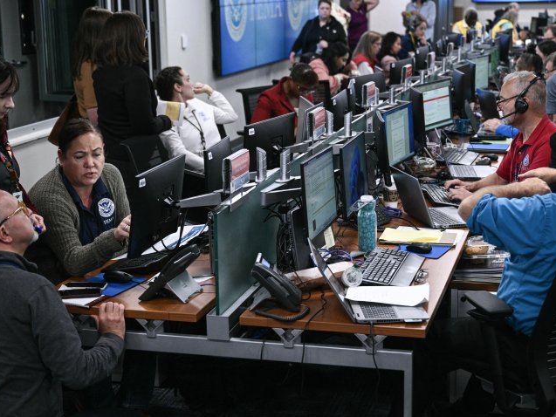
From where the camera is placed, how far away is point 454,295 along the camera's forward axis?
3177mm

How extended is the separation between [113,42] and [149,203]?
6.44 ft

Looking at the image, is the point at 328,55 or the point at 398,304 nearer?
the point at 398,304

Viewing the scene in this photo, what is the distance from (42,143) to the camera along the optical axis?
565 centimetres

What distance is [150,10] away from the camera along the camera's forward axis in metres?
6.97

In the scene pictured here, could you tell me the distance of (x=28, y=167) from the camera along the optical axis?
551cm

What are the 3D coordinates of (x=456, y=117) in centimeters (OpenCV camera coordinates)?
(144, -74, 671)

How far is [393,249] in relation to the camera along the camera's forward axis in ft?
10.5

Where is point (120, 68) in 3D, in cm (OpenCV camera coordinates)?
(-87, -77, 457)

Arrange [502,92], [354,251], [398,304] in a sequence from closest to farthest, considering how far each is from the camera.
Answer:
[398,304], [354,251], [502,92]

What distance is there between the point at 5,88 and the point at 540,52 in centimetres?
574

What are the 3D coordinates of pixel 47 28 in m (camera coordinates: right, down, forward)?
(-1.65, -1.29, 5.96)

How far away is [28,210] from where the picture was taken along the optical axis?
8.89ft

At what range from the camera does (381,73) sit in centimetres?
580

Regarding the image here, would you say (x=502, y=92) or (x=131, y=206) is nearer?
(x=131, y=206)

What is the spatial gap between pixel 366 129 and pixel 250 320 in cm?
182

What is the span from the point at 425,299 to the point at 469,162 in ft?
8.19

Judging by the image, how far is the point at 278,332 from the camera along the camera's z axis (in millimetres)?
2586

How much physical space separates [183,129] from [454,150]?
67.7 inches

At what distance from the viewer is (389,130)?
13.6 ft

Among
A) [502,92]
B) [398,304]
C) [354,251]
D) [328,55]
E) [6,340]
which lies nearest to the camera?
[6,340]

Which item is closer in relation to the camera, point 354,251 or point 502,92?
point 354,251

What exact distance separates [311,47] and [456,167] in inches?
195
